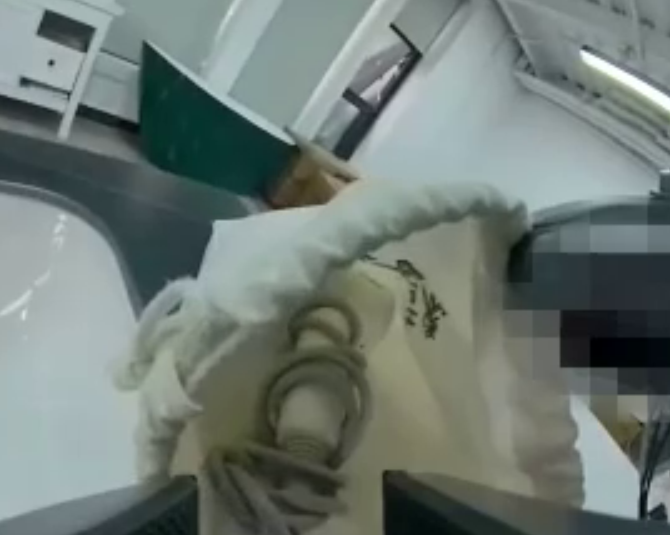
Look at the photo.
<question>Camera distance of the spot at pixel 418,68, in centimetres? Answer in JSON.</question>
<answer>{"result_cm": 352.5}</answer>
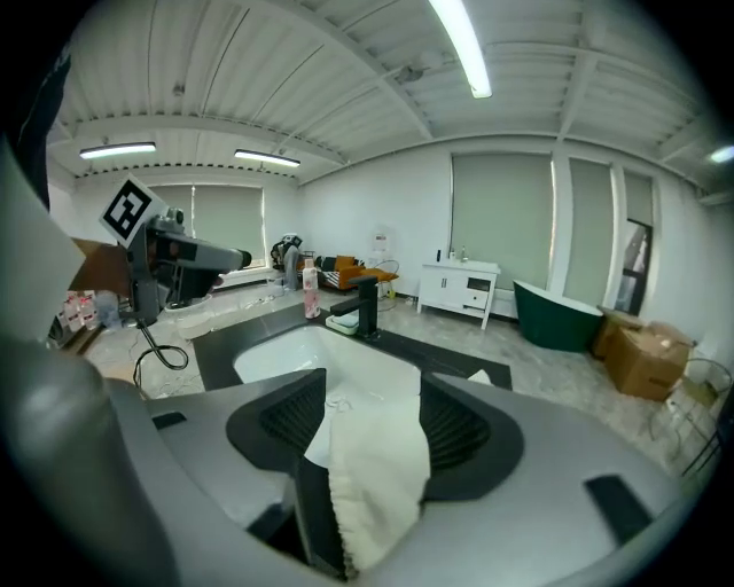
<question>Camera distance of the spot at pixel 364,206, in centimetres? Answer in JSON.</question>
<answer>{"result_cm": 328.0}</answer>
